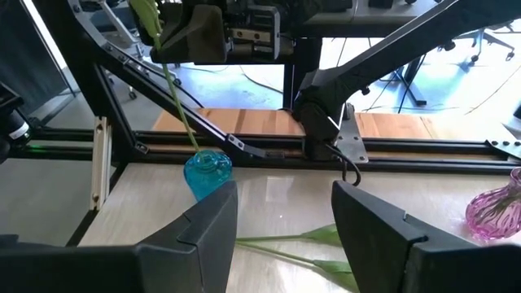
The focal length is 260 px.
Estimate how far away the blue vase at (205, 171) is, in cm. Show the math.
Actual span ≈ 6.7 cm
Endpoints: (188, 184), (226, 156)
Span in pixels = √((226 − 188)² + (184 − 156)²) = 47 px
Depth = focal length × actual span / span in pixels = 260 × 6.7 / 47 = 37.1 cm
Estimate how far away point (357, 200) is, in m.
0.083
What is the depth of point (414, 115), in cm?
59.3
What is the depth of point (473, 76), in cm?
239.9
